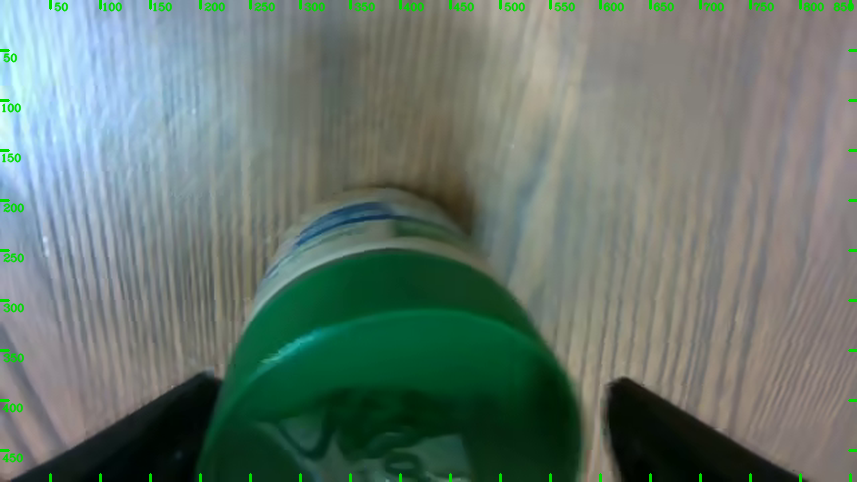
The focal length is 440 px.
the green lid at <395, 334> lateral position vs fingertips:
0.4 centimetres left.
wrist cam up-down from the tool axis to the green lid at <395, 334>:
3.0 centimetres up.
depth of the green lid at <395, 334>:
6.8 centimetres.
